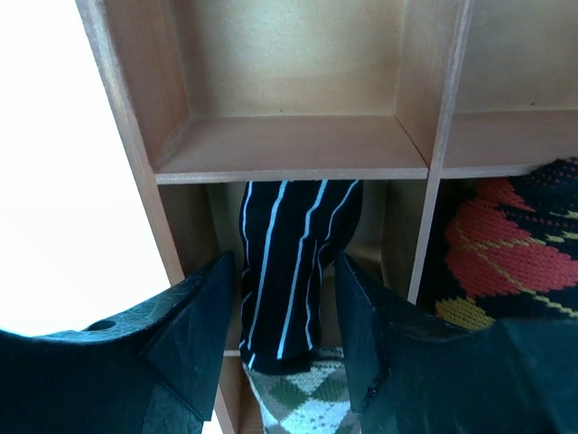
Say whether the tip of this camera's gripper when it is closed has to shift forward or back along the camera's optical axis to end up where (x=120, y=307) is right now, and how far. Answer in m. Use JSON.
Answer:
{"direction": "forward", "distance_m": 0.058}

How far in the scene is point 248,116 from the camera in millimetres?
139

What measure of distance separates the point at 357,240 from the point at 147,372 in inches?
4.84

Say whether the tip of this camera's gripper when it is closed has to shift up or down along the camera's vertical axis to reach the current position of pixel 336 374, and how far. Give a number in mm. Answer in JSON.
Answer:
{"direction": "down", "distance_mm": 46}

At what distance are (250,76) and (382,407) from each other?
11.3 centimetres

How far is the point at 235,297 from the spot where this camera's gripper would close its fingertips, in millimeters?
28

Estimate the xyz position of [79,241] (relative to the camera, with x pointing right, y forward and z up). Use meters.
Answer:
(-0.111, 0.180, -0.014)

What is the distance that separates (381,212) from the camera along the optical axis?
164mm

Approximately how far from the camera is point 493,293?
0.12m

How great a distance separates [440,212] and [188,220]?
0.318ft

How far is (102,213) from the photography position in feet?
0.56

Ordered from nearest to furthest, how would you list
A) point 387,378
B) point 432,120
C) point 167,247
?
point 387,378
point 432,120
point 167,247

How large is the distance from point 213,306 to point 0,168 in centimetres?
12.5

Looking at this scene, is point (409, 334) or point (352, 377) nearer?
point (409, 334)

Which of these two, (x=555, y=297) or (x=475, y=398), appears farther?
(x=555, y=297)

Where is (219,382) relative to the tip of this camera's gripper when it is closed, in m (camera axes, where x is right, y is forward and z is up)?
(-0.031, 0.016, -0.060)

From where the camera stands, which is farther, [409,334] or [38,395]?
[409,334]

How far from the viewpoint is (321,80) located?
130 mm

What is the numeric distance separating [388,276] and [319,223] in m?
0.05

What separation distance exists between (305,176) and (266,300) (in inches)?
2.28

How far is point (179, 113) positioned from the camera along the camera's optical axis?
0.13m

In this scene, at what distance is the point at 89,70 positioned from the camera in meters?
0.13

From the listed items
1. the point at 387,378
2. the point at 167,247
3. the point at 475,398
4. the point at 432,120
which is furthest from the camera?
the point at 167,247

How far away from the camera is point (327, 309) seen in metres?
0.16

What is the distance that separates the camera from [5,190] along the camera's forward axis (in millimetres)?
163

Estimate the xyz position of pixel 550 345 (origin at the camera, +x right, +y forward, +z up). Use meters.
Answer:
(0.024, 0.033, -0.012)

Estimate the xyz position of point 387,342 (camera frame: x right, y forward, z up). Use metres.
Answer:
(0.017, 0.066, -0.024)
